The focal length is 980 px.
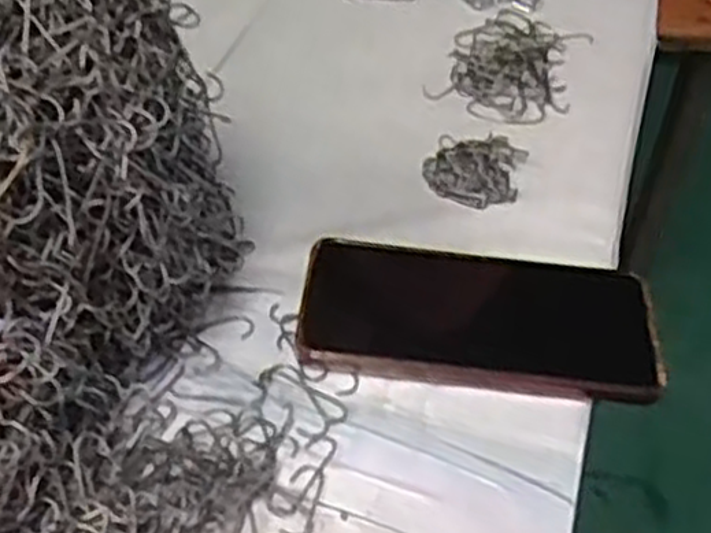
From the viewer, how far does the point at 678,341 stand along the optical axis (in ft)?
4.99

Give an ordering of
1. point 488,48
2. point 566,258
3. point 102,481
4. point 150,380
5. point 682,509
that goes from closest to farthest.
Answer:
point 102,481, point 150,380, point 566,258, point 488,48, point 682,509

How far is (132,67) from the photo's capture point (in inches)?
14.92

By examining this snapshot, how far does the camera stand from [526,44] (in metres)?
0.65

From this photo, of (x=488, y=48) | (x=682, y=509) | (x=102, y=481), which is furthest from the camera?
(x=682, y=509)

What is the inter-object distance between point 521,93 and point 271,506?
1.073ft

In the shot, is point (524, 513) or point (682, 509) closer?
point (524, 513)

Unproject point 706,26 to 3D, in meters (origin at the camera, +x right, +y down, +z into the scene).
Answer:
(0.366, -0.250, 1.031)

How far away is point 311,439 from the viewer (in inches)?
16.87

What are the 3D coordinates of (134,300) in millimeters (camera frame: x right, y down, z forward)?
(-93, 15, 414)

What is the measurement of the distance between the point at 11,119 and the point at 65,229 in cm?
4.7

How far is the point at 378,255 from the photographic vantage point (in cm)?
49.3

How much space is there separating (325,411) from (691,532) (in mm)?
1048

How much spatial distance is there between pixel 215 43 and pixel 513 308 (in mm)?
306

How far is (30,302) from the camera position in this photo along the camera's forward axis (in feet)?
1.23

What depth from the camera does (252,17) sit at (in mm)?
681

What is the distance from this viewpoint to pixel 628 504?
1.33 m

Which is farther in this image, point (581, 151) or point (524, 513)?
point (581, 151)

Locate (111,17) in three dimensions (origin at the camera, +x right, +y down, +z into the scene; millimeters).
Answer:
(-95, -98, 380)

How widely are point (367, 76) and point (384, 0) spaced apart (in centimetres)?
9.8

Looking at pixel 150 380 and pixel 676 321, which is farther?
pixel 676 321

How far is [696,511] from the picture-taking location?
1.36 m

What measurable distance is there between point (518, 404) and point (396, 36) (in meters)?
0.30
